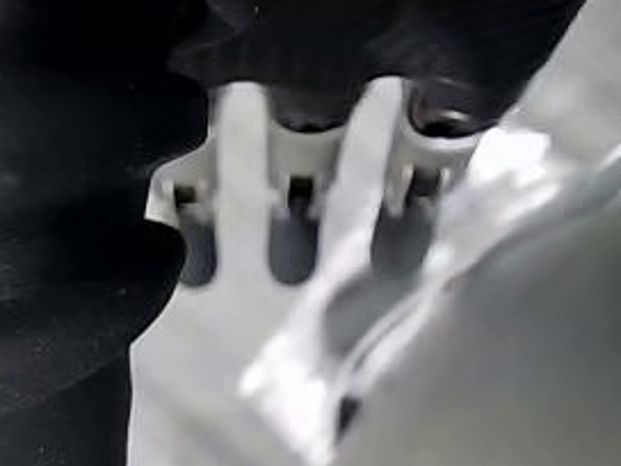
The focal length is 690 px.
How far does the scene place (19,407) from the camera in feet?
0.182

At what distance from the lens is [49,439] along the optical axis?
0.199 ft

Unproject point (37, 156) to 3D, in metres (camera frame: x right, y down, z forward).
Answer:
(-0.020, -0.006, 0.050)

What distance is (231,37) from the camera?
0.083m

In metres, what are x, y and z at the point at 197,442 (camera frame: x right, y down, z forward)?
(-0.095, 0.177, 0.561)

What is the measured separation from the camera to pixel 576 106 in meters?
0.596

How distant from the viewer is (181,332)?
56.4 cm

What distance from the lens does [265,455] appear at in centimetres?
55.8

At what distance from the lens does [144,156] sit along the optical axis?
0.061 metres

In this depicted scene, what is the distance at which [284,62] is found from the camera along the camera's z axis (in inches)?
3.88

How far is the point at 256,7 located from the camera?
7.7 cm

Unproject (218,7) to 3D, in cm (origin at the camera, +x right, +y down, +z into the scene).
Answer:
(-0.9, -2.0, 6.8)
